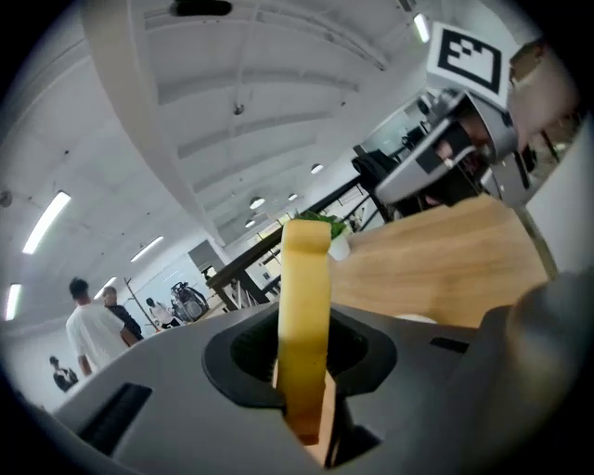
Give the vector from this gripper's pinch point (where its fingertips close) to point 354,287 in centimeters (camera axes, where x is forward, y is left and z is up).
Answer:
(25.5, -15.4, -9.2)

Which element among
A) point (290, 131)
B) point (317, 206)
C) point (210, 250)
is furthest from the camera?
point (210, 250)

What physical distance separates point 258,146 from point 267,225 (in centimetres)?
508.6

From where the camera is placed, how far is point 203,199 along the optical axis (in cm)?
468.4

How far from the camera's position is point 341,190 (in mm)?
1105

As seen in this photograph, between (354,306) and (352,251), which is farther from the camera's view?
(352,251)

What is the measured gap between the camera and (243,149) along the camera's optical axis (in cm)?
385.6

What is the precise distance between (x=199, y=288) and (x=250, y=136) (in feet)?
17.476

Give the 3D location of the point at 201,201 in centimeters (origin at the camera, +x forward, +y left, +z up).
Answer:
(468.4, 358.5, 127.9)

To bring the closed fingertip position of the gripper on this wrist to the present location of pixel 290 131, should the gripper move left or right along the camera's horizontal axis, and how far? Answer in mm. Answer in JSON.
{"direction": "left", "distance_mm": 231}

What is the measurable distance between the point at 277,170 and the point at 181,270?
612.0 centimetres

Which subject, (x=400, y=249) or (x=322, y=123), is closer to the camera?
(x=400, y=249)

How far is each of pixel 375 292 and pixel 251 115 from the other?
425.9cm

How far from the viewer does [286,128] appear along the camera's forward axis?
4092 mm

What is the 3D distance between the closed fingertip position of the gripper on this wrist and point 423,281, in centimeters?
27.3

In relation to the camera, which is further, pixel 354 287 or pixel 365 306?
pixel 354 287

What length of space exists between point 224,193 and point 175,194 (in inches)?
171.27

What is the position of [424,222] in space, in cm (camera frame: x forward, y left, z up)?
(36.7, -42.3, 4.3)

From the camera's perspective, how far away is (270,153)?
501.7 cm

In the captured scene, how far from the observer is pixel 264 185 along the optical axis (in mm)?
6803

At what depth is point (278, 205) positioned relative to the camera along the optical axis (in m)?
8.669

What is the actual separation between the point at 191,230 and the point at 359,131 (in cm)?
811.2

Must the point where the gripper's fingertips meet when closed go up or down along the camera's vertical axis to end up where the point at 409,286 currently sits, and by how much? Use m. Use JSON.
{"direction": "down", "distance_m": 0.053}

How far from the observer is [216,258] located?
5092 mm

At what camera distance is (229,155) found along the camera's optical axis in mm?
3665

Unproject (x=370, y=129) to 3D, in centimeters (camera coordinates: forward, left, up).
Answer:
(481.5, -323.1, 460.8)

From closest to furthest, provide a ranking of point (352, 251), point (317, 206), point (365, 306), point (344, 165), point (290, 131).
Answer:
point (365, 306), point (352, 251), point (317, 206), point (290, 131), point (344, 165)
